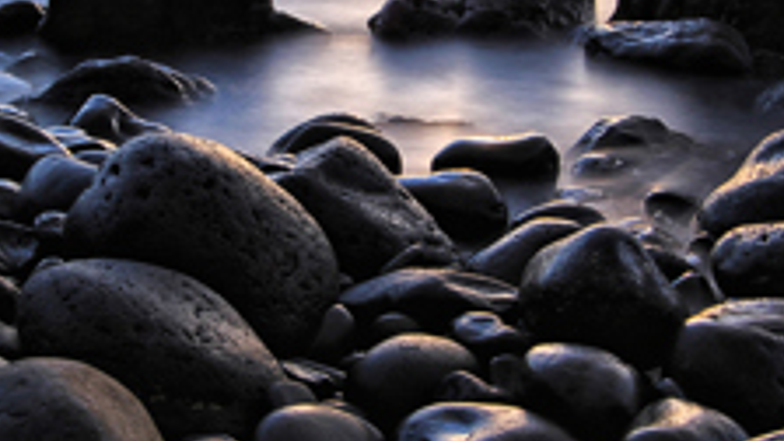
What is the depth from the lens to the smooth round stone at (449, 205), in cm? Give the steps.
Edge pixels: (399, 179), (507, 225)
Physical size across the view ≈ 41.8 cm
Size in the image = √((507 − 399)² + (225 − 179)²) = 117 px
Focal length ≈ 1130 px
Distance from the camera = focal length × physical size / size in the image = 1130 × 41.8 / 117 = 403.7 cm
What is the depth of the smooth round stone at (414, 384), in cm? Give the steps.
Edge pixels: (355, 403), (456, 342)
Physical size across the view ≈ 27.4 cm
Size in the image = √((456 − 355)² + (403 − 342)²) = 118 px
Distance from the camera = focal length × physical size / size in the image = 1130 × 27.4 / 118 = 262.4 cm
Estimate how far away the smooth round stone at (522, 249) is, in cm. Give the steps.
Edge pixels: (486, 276), (570, 220)
Physical size across the view ≈ 30.6 cm
Size in the image = √((570 − 486)² + (276 − 220)²) = 101 px
Distance from the camera = focal length × physical size / size in the image = 1130 × 30.6 / 101 = 342.4 cm
